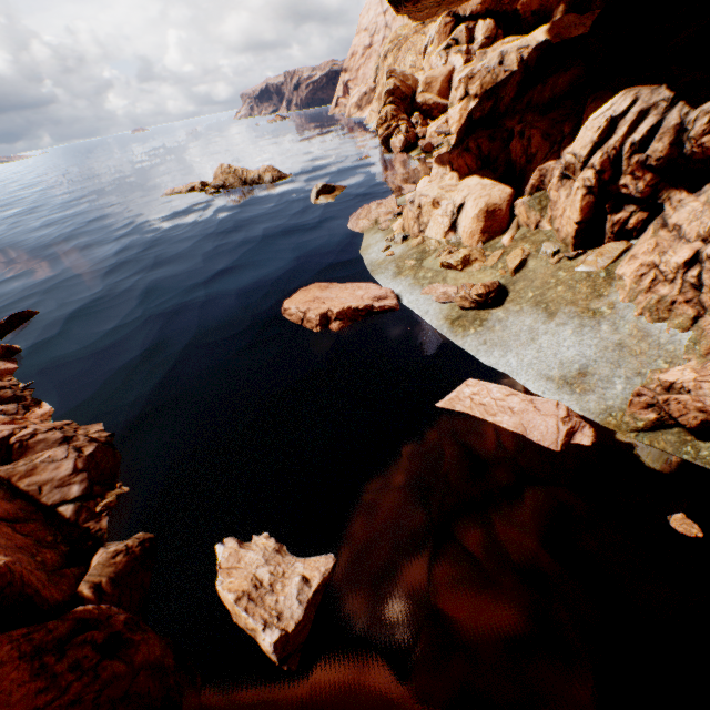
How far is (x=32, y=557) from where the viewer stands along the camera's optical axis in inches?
294

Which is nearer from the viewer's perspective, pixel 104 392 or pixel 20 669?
pixel 20 669

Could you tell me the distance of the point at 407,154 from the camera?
139 feet

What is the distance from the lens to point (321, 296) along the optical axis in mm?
16344

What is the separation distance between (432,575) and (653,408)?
674 cm

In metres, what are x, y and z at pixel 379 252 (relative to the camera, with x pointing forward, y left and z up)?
(19.95, -1.40, 5.77)

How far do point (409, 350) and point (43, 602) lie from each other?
11220 millimetres

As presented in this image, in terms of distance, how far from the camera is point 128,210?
42438 millimetres

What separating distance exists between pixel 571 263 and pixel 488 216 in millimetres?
4078

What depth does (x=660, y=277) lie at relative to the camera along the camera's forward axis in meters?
9.88

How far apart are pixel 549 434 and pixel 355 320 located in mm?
8572

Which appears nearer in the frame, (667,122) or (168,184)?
(667,122)

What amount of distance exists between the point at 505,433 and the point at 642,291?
18.9 feet

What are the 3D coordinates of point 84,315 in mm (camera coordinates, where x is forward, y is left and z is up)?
(20172, 15350, 2238)

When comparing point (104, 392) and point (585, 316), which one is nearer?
point (585, 316)

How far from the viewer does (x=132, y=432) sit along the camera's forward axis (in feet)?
39.3

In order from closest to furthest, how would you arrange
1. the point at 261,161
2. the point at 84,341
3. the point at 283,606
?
1. the point at 283,606
2. the point at 84,341
3. the point at 261,161

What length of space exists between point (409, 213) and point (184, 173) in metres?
56.5

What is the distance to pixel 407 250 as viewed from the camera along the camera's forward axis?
18.5 metres

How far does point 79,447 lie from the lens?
1056cm

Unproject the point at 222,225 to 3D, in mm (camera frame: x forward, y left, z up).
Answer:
(30438, 11367, 11081)

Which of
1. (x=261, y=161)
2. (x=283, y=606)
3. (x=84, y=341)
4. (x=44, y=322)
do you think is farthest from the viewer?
(x=261, y=161)

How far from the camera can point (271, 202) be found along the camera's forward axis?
113ft
